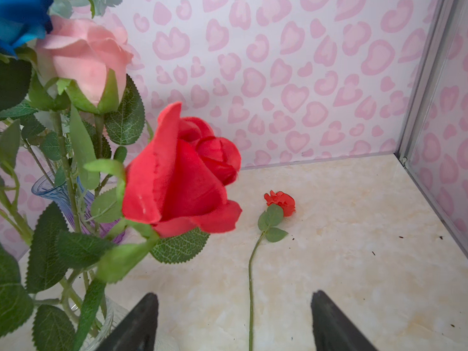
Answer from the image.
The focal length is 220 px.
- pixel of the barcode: Not in frame.
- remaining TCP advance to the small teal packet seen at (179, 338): No small teal packet visible.
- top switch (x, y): No top switch in this image.
- red rose pixel: (279, 203)
